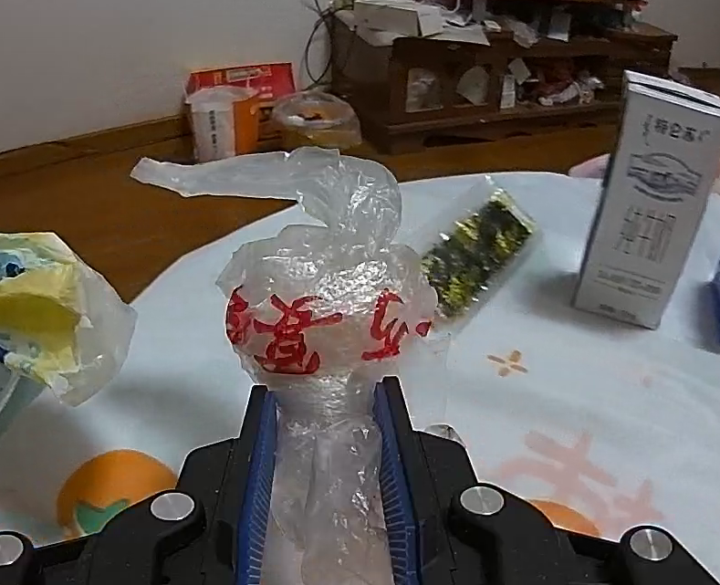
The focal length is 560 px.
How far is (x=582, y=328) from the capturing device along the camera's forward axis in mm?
292

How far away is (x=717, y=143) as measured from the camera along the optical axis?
22.3 cm

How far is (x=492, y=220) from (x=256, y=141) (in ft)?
4.808

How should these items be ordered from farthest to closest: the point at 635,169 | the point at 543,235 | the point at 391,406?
the point at 543,235 → the point at 635,169 → the point at 391,406

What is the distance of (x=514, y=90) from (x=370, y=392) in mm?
1991

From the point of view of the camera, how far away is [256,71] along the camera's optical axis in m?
1.763

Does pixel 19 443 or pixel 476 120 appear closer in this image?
pixel 19 443

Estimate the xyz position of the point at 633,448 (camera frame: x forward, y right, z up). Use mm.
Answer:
(228, 125, -72)

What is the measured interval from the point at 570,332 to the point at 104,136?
75.26 inches

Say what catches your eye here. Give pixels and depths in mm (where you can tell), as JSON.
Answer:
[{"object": "clear bag", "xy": [326, 318]}, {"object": "table", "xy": [691, 482], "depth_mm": 212}]

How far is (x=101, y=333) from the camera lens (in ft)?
0.463

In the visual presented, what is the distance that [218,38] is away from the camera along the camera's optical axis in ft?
5.877

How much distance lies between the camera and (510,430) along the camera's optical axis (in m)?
0.236

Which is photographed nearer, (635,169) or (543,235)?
(635,169)

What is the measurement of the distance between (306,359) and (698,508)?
196mm

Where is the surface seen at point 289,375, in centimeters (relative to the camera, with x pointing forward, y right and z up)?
(12.5, -1.6, -1.9)

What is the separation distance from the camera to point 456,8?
1.652 meters

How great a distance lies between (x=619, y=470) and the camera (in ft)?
0.721
